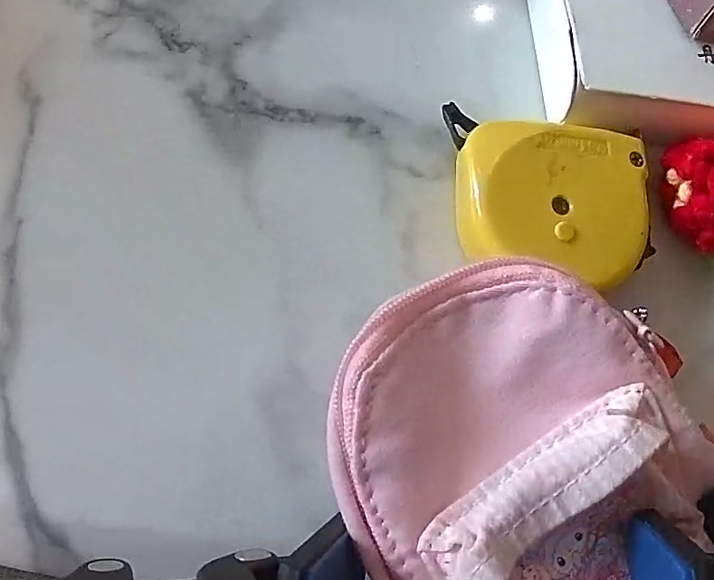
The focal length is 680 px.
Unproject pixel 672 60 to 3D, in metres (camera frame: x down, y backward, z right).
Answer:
(-0.067, -0.166, 0.085)

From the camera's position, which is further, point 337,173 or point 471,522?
point 337,173

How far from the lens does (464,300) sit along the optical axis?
0.442 feet

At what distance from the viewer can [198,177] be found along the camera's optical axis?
0.172m

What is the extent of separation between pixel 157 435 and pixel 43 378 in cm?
3.4

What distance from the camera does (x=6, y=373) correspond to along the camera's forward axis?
0.156m

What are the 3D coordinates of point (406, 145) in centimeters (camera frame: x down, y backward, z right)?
(-3.9, -18.1, 1.3)

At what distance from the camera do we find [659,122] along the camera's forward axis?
6.74 inches

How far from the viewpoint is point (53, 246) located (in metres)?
0.164

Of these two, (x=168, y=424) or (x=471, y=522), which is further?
(x=168, y=424)

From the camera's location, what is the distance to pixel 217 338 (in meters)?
0.164

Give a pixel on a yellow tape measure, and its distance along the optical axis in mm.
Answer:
(554, 204), 161 mm

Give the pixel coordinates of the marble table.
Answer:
(93,166)

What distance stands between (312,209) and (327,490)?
7.1cm

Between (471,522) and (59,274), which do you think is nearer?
(471,522)

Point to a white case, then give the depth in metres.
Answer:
(681, 59), 0.166 metres

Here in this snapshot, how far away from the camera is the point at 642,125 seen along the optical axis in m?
0.172

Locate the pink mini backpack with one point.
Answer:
[500,446]

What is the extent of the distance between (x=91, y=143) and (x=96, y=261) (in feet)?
0.109

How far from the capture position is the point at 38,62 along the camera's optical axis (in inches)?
6.90

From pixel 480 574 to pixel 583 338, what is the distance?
51 millimetres
